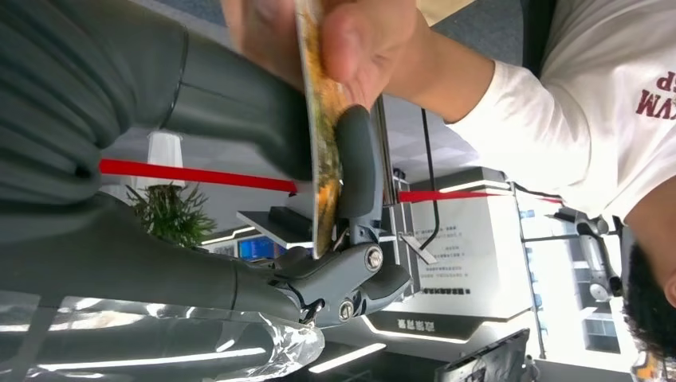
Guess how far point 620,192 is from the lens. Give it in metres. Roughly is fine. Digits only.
0.62
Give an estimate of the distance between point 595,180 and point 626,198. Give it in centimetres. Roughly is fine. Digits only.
7
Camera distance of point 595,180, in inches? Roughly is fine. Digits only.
24
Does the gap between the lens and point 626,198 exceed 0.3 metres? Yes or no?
yes
